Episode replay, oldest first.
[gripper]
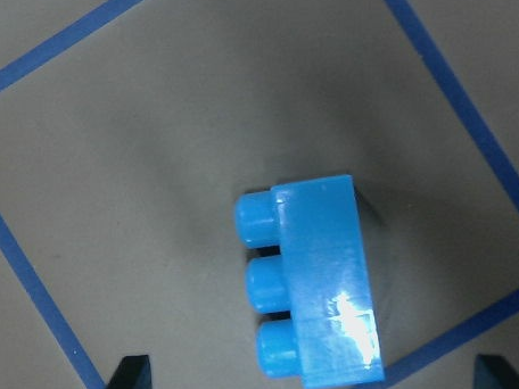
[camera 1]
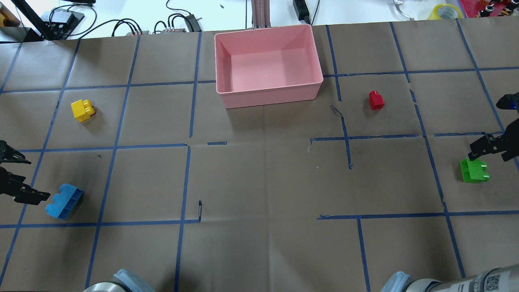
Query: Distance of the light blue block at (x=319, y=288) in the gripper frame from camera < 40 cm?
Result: Yes.
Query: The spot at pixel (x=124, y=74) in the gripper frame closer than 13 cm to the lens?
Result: No.
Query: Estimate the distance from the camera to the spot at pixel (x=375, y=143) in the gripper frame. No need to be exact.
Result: 26 cm.
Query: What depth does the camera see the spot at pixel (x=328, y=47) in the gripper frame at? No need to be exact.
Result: 26 cm.
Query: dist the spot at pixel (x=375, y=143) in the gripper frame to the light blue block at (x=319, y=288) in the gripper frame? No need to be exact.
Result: 8 cm.
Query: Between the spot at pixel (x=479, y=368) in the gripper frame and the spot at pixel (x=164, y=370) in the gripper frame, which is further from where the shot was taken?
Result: The spot at pixel (x=164, y=370) in the gripper frame.
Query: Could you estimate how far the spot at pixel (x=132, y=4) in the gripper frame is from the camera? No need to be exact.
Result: 27 cm.
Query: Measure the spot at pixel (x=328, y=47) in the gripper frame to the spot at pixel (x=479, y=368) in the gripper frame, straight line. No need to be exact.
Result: 17 cm.
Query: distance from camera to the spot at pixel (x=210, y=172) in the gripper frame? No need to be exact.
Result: 27 cm.
